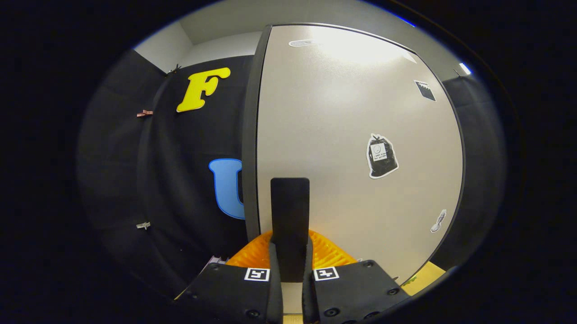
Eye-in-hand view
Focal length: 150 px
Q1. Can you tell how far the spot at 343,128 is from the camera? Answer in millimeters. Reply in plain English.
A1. The spot at 343,128 has a depth from the camera of 148 mm.

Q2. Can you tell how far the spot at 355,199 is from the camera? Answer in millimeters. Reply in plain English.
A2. The spot at 355,199 has a depth from the camera of 148 mm.

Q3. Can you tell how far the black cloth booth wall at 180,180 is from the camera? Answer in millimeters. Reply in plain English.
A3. The black cloth booth wall at 180,180 has a depth from the camera of 568 mm.

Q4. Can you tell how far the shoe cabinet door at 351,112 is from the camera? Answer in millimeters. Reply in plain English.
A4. The shoe cabinet door at 351,112 has a depth from the camera of 147 mm.

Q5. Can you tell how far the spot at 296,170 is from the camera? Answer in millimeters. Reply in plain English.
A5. The spot at 296,170 has a depth from the camera of 149 mm.

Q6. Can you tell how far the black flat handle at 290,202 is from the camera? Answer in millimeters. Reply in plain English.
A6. The black flat handle at 290,202 has a depth from the camera of 114 mm.

